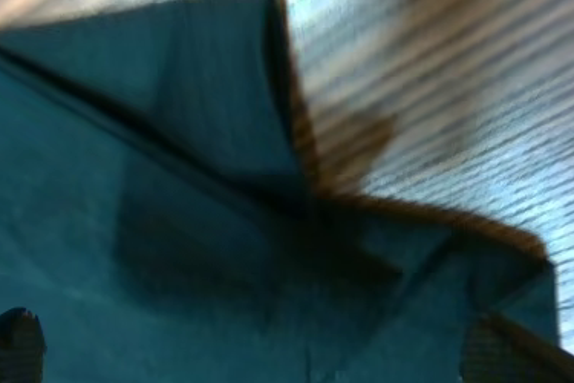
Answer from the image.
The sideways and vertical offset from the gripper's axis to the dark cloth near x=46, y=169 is 6cm left and 1cm up.
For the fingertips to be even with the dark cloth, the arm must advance 5cm.
